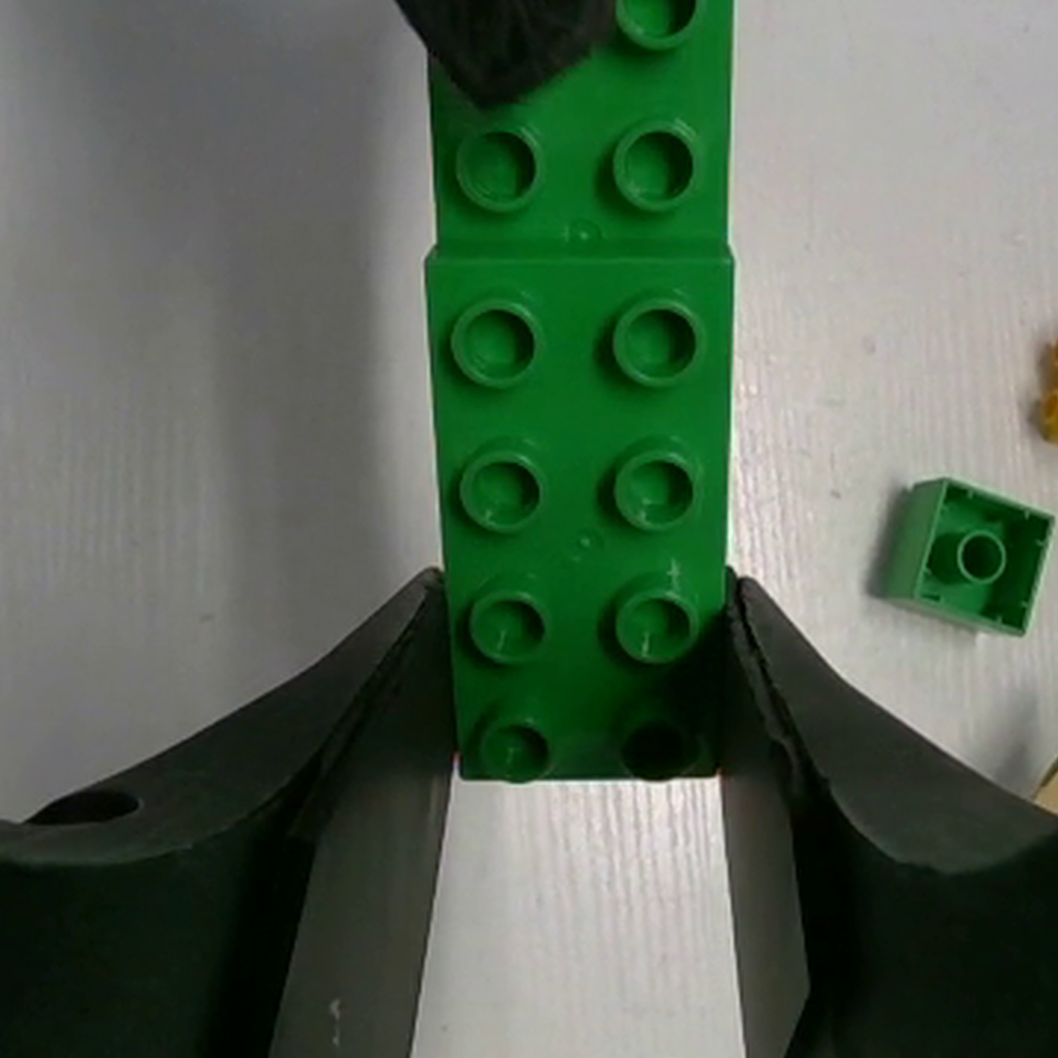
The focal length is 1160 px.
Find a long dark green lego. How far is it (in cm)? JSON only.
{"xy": [576, 272], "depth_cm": 11.6}
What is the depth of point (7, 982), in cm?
4.7
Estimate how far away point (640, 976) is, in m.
0.281
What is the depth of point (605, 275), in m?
0.116
